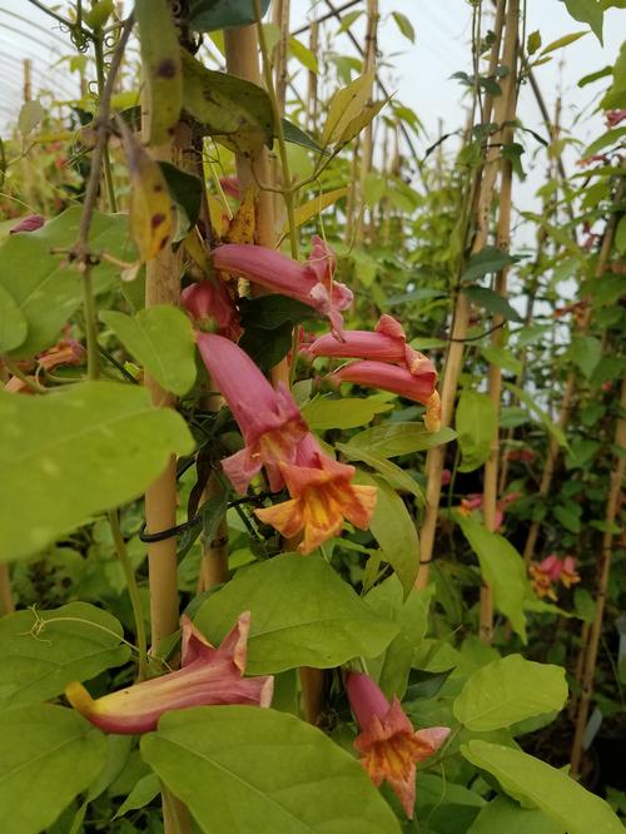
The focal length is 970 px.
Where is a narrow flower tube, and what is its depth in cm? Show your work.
Location: (180, 684)
Edges: (85, 716), (271, 676)
Apparent size = √((271 − 85)² + (716 − 676)²) = 190 px
Actual size ≈ 5.1 cm
Distance = focal length × actual size / apparent size = 970 × 5.1 / 190 = 26.0 cm
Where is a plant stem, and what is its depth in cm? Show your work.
Location: (130, 592)
Edges: (114, 510), (145, 678)
Apparent size = √((145 − 114)² + (678 − 510)²) = 171 px
Actual size ≈ 4.5 cm
Distance = focal length × actual size / apparent size = 970 × 4.5 / 171 = 25.5 cm
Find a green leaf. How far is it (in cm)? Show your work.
Location: (296, 616)
Edges: (205, 601), (396, 631)
Apparent size = √((396 − 205)² + (631 − 601)²) = 193 px
Actual size ≈ 5.6 cm
Distance = focal length × actual size / apparent size = 970 × 5.6 / 193 = 28.1 cm
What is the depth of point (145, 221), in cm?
21.2
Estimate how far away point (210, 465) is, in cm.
30.9
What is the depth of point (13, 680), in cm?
27.5
